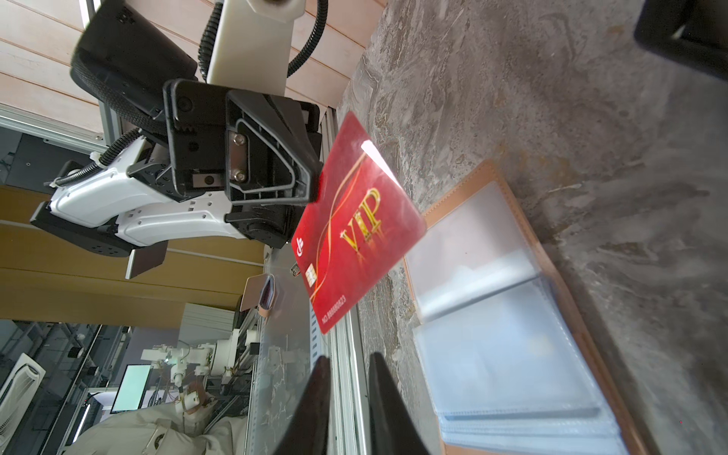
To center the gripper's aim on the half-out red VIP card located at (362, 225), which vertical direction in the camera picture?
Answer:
Per the wrist feed, pointing the jaws at the half-out red VIP card located at (362, 225) needs a move up.
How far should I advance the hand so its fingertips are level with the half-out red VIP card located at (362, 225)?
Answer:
For the fingertips to be even with the half-out red VIP card located at (362, 225), the arm must advance 0.023 meters.
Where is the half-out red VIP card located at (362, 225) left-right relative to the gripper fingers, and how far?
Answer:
Centering the tool tip on the half-out red VIP card located at (362, 225) calls for a sideways translation of 0.007 meters right.
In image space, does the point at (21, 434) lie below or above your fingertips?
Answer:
In the photo, the point at (21, 434) is below the fingertips.
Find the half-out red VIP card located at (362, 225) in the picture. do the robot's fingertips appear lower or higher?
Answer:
The robot's fingertips are lower in the picture.
